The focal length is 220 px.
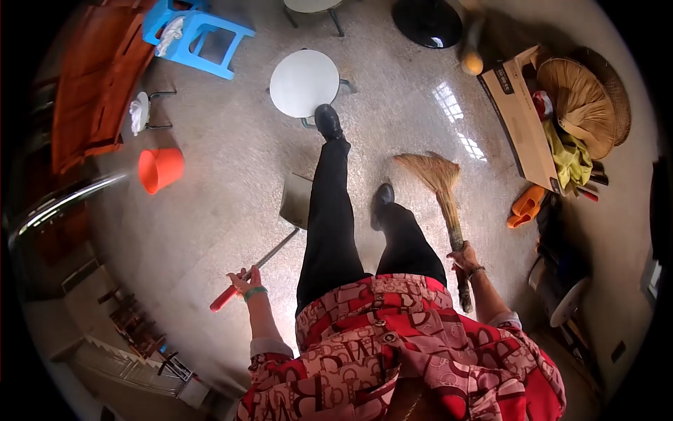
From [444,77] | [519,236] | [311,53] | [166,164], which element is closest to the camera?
[311,53]

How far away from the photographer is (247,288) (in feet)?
1.529

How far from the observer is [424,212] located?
1044 mm

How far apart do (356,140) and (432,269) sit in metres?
0.713

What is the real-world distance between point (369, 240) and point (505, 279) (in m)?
0.981

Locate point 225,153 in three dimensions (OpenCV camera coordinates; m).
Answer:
(-0.685, -0.348, 1.161)

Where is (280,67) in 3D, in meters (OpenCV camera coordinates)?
(-0.221, -0.554, 0.689)

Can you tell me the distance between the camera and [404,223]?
0.625m

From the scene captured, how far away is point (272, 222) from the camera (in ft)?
4.101

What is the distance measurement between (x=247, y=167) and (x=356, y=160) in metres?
0.624

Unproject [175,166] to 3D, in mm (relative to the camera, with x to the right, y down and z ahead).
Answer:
(-1080, -292, 1119)

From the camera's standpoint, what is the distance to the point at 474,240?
3.385ft

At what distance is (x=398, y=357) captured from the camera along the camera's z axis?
0.551 ft

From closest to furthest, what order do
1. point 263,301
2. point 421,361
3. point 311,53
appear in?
point 421,361, point 263,301, point 311,53

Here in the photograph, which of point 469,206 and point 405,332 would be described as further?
point 469,206

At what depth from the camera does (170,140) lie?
3.914ft

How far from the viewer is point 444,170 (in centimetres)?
81.7

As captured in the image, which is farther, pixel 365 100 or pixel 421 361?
pixel 365 100

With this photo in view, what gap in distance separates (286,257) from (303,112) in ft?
2.882

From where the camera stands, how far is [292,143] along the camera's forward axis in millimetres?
1062

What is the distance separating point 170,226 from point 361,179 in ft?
5.622

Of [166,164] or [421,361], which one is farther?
[166,164]

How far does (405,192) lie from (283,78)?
2.502 feet
